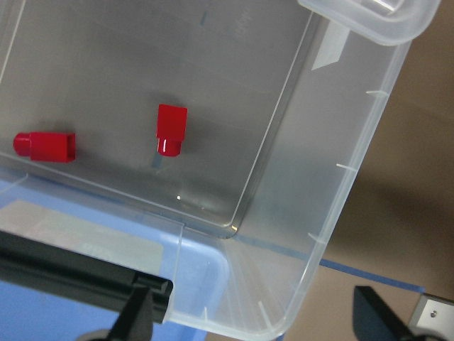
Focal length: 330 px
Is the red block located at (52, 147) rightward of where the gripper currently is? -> no
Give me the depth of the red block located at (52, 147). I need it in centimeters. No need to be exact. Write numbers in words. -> thirty-four centimetres
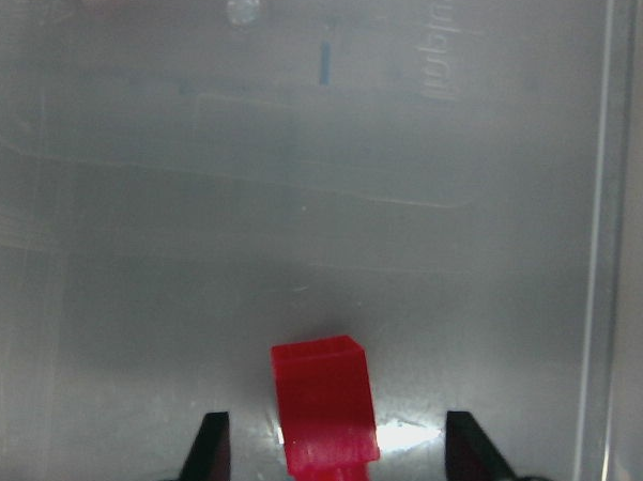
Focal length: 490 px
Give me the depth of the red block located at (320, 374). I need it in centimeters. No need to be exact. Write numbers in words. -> sixteen centimetres
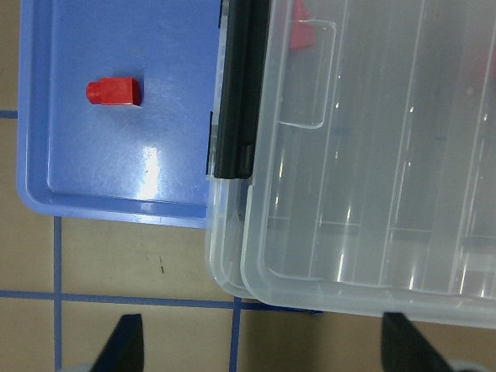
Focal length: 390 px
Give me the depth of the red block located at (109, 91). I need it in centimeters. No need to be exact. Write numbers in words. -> forty-six centimetres
